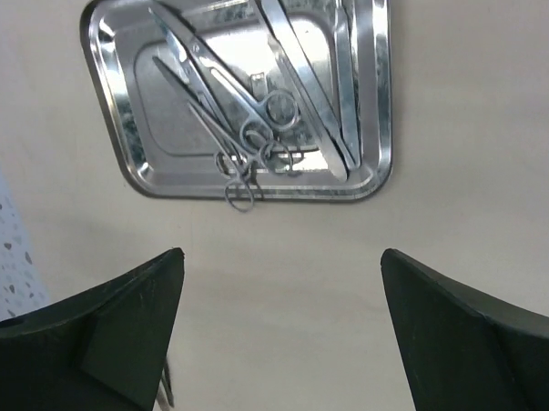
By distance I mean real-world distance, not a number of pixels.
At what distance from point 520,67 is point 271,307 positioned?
0.869ft

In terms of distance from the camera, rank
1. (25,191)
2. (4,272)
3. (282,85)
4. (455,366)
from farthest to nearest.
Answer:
1. (4,272)
2. (25,191)
3. (282,85)
4. (455,366)

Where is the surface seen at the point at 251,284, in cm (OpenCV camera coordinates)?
(-2.1, 7.4, 33.6)

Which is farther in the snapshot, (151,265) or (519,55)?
(519,55)

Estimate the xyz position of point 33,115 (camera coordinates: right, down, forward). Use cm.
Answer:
(-24.6, -9.2, 37.2)

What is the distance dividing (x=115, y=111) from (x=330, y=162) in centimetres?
20.1

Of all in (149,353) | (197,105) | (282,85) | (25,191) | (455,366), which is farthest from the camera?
(25,191)

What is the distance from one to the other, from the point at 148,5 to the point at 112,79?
0.074 meters

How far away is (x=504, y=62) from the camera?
0.194 m

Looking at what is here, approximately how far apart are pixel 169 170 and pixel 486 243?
0.258 meters

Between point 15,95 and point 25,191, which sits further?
point 25,191

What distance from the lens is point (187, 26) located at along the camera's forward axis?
264 millimetres

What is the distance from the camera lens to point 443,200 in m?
0.236

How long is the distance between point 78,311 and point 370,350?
281mm

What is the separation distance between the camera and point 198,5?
0.255m

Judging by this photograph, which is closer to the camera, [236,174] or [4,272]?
[236,174]

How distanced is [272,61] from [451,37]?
11.2 cm

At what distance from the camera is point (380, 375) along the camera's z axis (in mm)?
317

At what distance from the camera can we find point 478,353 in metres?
0.073

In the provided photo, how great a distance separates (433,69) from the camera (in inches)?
8.24

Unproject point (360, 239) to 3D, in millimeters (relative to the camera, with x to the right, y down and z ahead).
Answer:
(66, 26, 273)

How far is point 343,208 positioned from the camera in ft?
0.880

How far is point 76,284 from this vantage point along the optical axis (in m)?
0.464
